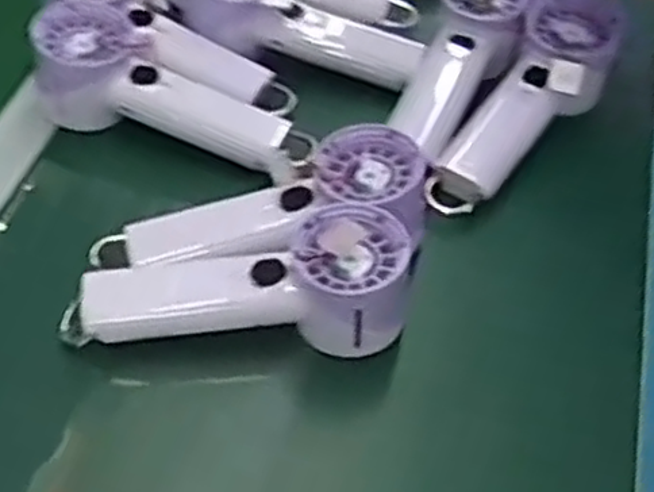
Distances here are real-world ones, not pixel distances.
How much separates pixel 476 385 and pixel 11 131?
347mm

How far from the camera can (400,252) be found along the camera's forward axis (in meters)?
0.497

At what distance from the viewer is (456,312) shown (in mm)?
568

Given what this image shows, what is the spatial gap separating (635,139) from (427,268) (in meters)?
0.182

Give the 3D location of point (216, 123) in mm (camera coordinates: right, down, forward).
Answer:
(-72, -80, 604)

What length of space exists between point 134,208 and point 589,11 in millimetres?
338

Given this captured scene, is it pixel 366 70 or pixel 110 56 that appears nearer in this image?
pixel 110 56

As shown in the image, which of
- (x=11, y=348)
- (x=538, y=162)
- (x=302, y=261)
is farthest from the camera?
(x=538, y=162)

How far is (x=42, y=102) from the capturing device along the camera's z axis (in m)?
0.618

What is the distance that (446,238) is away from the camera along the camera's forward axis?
0.579m

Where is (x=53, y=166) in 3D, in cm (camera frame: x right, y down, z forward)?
(-17.7, -5.1, 59.2)

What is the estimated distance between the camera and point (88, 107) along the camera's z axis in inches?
23.74

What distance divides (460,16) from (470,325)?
0.740ft

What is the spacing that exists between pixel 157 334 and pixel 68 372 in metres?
0.094

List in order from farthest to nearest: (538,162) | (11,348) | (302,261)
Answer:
(538,162) > (11,348) > (302,261)

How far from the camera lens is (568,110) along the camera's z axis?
623 millimetres

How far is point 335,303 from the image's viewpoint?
48.0cm

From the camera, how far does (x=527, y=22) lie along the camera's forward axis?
64.4 cm

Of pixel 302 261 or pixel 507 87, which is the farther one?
pixel 507 87

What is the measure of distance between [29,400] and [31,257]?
0.087m

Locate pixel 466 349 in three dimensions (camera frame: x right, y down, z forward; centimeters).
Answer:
(8.6, 6.3, 56.5)

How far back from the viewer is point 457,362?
558 mm

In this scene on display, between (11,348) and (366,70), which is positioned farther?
(366,70)
